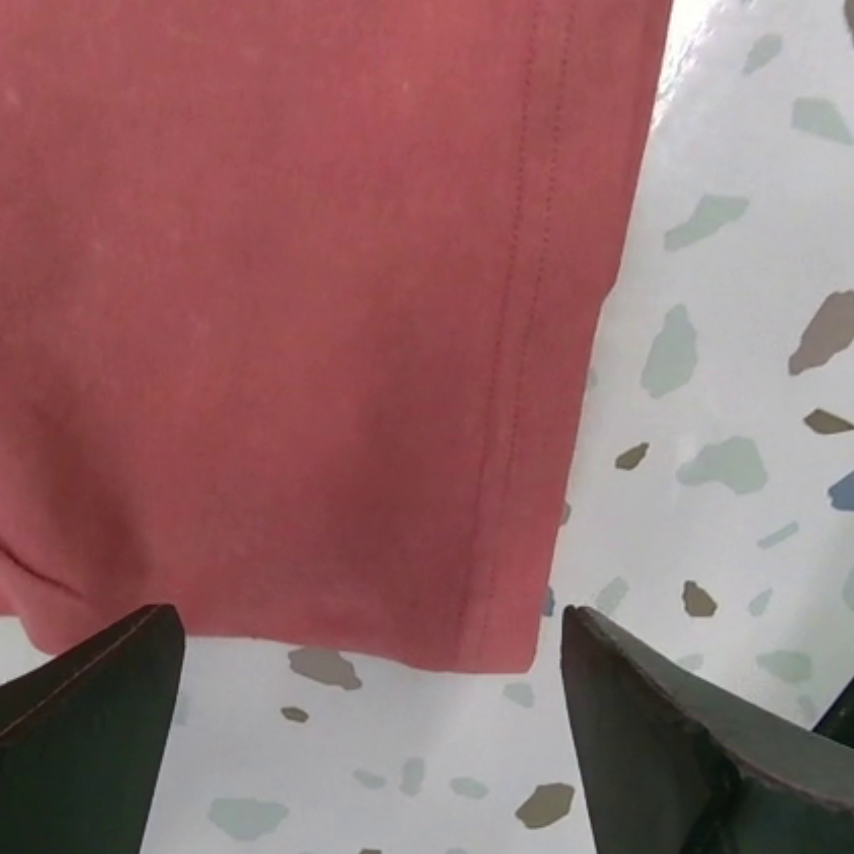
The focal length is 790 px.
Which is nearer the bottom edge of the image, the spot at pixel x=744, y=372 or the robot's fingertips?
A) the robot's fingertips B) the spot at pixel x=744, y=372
A
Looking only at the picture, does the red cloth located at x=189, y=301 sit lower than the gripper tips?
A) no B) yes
A
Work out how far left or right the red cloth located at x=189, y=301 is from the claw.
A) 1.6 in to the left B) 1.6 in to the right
A
